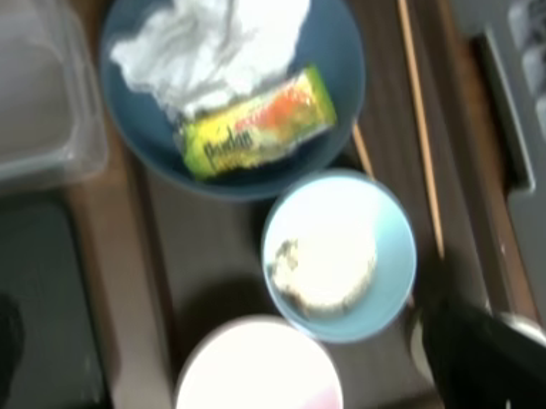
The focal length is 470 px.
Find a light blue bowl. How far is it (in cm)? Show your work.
Position in the image: (337, 203)
Edge pixels: (339, 170), (339, 342)
Size in pixels = 342 - 170 = 172 px
True size ≈ 12.5 cm
Distance from the camera = focal length * true size / size in pixels = 470 * 12.5 / 172 = 34.2 cm
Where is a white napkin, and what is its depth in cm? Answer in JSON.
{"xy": [210, 50], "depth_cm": 37.4}
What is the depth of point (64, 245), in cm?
36.1
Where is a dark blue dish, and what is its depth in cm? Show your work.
Position in the image: (330, 47)
Edge pixels: (120, 132), (343, 0)
Size in pixels = sqrt((343 - 120)^2 + (132 - 0)^2) = 259 px
True size ≈ 20.2 cm
Distance from the camera = focal length * true size / size in pixels = 470 * 20.2 / 259 = 36.7 cm
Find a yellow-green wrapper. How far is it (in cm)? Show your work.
Position in the image: (248, 136)
Edge pixels: (185, 163), (328, 96)
Size in pixels = sqrt((328 - 185)^2 + (163 - 96)^2) = 158 px
True size ≈ 13.1 cm
Distance from the camera = focal length * true size / size in pixels = 470 * 13.1 / 158 = 39.0 cm
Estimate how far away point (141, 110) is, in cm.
36.4
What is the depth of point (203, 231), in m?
0.38
